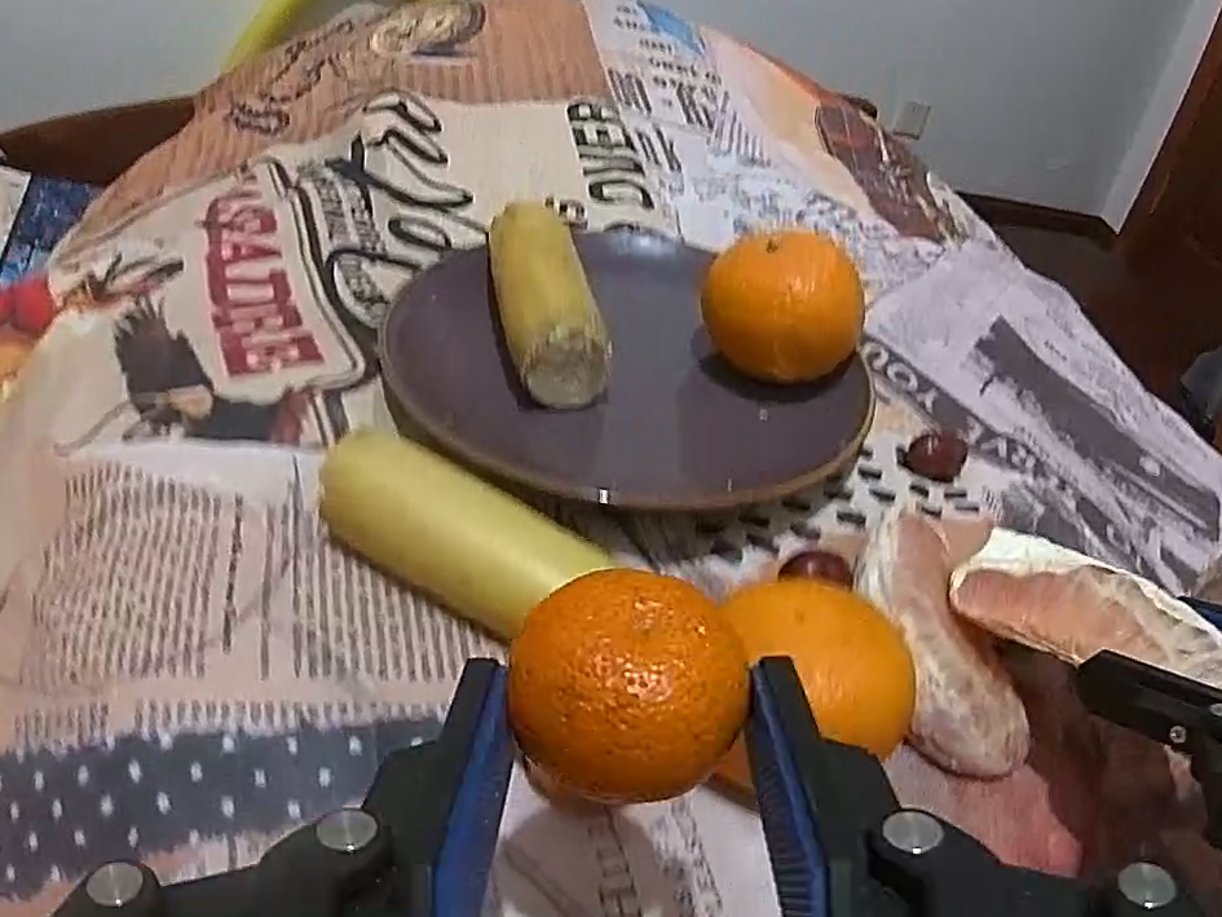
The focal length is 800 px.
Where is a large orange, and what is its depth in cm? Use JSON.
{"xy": [629, 670], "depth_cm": 10.8}
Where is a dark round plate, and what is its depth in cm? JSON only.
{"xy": [679, 431], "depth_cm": 29.8}
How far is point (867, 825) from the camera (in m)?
0.080
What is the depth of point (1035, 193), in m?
2.001
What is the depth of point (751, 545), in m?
0.268
